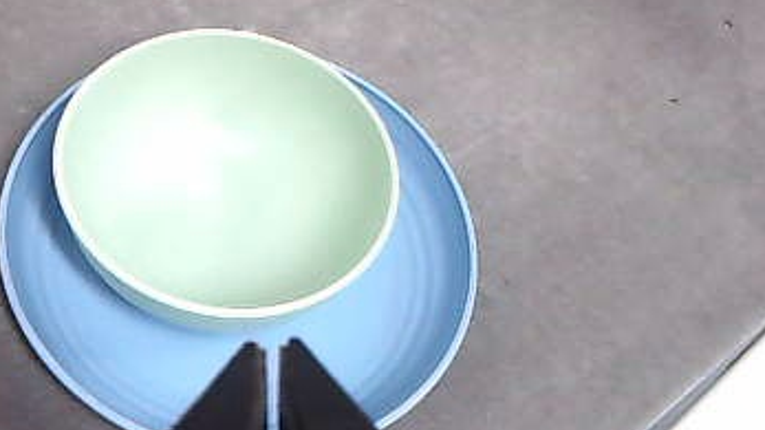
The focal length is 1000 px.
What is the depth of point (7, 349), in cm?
39.5
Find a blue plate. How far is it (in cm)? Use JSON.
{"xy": [386, 338], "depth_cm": 41.7}
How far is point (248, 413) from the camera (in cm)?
10.2
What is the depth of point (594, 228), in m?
0.48
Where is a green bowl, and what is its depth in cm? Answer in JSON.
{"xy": [225, 175], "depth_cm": 45.1}
